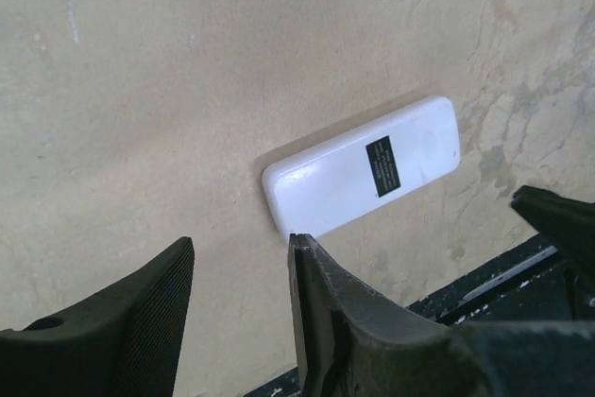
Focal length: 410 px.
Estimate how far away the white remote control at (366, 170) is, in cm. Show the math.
Physical size ≈ 5.4 cm
Endpoints: (349, 130), (382, 205)
Size in the image = √((382 − 349)² + (205 − 130)²) = 82 px
Depth = focal length × physical size / size in the image = 410 × 5.4 / 82 = 27.0 cm
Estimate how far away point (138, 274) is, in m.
0.103
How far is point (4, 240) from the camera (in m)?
0.212
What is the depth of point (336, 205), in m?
0.249
